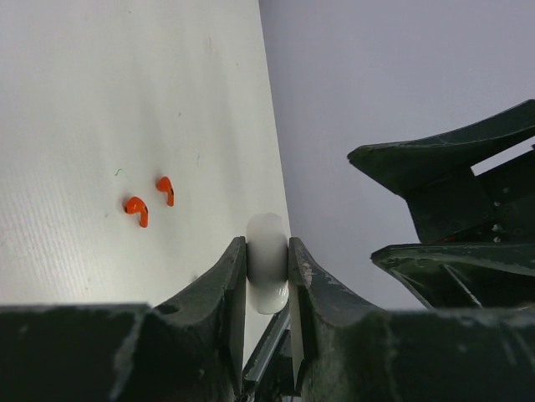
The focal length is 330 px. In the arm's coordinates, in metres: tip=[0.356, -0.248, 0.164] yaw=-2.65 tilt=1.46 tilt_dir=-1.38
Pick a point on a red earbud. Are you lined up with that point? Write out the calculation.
Red earbud: pixel (135, 205)
Going straight down, the gripper lands at: (30, 265)
Gap right in the image ≈ 0.068 m
Gap up in the image ≈ 0.062 m
Image right, in the arm's axes = (cos(yaw), sin(yaw)) = (cos(-2.65), sin(-2.65)) = (-0.882, -0.472)
Image up, in the arm's axes = (-sin(yaw), cos(yaw)) = (0.472, -0.882)
Move = gap right × image right + gap up × image up = 0.068 × (-0.882, -0.472) + 0.062 × (0.472, -0.882) = (-0.031, -0.087) m
Goal = tip + move = (0.356, -0.248) + (-0.031, -0.087) = (0.325, -0.335) m
Distance to move = √((-0.031)² + (-0.087)²) = 0.092 m
Lined up (within 0.02 m)? 0.092 ≥ 0.02, so no
